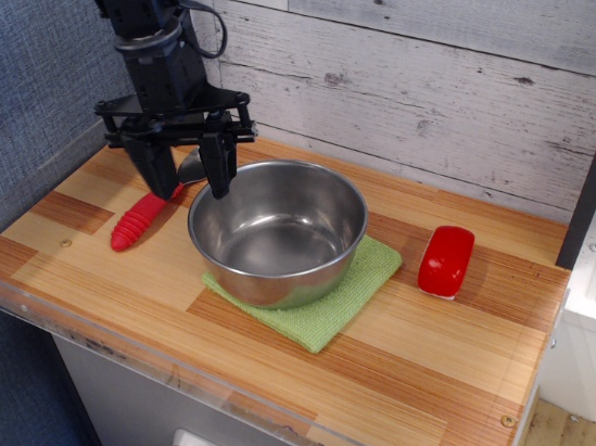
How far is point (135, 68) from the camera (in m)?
0.38
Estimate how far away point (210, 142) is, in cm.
40.1
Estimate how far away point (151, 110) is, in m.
0.40
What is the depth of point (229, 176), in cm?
44.0
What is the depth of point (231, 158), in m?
0.43
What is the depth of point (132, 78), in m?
0.39
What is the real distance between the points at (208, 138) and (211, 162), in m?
0.02
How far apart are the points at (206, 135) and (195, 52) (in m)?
0.05
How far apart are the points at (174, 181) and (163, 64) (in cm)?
9.9
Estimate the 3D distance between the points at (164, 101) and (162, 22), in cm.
4.7
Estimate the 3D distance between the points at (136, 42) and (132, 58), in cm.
1.4
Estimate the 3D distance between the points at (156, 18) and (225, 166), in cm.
9.6
